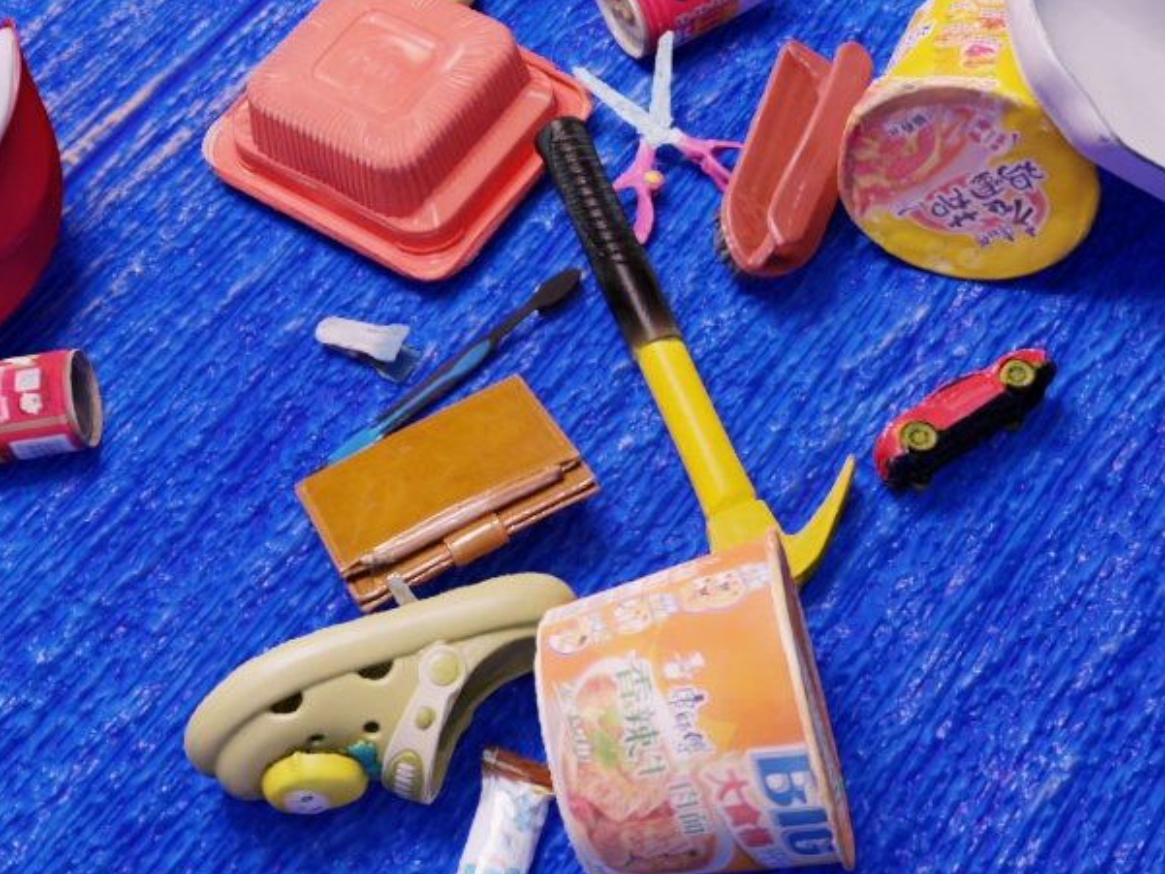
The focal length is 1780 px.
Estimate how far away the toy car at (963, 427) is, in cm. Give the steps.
Opposite edges: (876, 472), (1051, 361)
True span parallel to the image plane ≈ 10.5 cm
Span in pixels = √((1051 - 876)² + (472 - 361)²) = 207 px
Depth = focal length · true span / span in pixels = 1780 · 10.5 / 207 = 90.3 cm
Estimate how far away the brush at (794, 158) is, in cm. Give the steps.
Opposite edges: (844, 43), (760, 278)
True span parallel to the image plane ≈ 13.6 cm
Span in pixels = √((844 - 760)² + (278 - 43)²) = 250 px
Depth = focal length · true span / span in pixels = 1780 · 13.6 / 250 = 96.8 cm
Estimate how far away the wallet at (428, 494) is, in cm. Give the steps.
Opposite edges: (326, 551), (564, 433)
True span parallel to the image plane ≈ 13.2 cm
Span in pixels = √((564 - 326)² + (551 - 433)²) = 266 px
Depth = focal length · true span / span in pixels = 1780 · 13.2 / 266 = 88.3 cm
